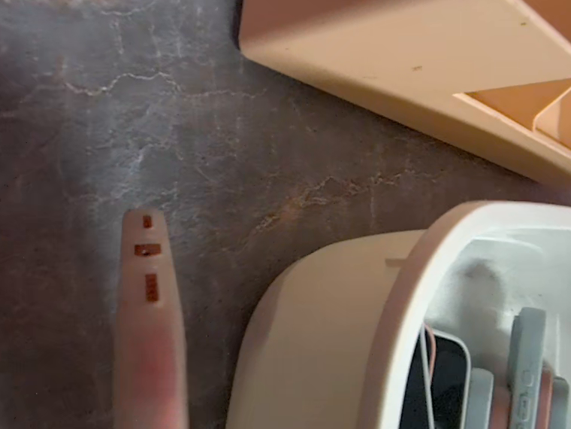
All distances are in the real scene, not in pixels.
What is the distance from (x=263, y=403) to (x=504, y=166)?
0.883 feet

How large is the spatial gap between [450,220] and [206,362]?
97 mm

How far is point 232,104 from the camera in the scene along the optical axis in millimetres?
202

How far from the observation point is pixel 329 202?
250 millimetres

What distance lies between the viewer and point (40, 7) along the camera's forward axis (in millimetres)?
141

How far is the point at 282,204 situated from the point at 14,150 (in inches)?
4.69

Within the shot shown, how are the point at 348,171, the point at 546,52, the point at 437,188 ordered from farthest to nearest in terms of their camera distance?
the point at 437,188 → the point at 348,171 → the point at 546,52

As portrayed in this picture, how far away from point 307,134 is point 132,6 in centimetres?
9.8

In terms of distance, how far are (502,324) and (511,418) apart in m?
0.09

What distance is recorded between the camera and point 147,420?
7.5cm

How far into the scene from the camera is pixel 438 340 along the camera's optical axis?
28.1cm

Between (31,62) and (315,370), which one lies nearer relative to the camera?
(31,62)

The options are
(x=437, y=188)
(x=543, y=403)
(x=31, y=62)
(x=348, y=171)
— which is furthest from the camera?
(x=543, y=403)

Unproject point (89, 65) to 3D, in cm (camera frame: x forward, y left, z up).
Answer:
(15.4, 6.3, 4.5)

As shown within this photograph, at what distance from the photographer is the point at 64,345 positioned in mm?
149

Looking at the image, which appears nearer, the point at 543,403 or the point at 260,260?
the point at 260,260

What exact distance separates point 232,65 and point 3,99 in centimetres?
9.4

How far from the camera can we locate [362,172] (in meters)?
0.27

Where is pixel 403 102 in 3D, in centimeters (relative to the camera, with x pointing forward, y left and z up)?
(24.8, -4.8, 4.7)

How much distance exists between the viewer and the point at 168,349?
8.0 cm

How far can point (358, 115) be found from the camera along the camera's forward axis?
0.27 meters

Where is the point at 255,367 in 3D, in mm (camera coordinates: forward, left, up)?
(187, 13, -52)

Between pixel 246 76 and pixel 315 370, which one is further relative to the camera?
pixel 246 76
